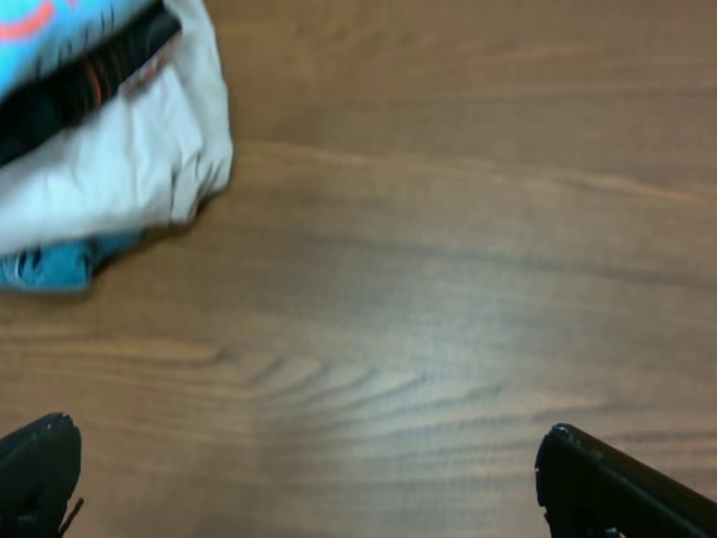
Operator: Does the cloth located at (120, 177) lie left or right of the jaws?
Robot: left
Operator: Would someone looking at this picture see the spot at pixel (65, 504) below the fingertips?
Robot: yes
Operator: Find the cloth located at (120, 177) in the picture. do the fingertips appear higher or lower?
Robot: lower
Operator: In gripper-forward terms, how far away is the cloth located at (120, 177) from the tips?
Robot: 8.6 inches
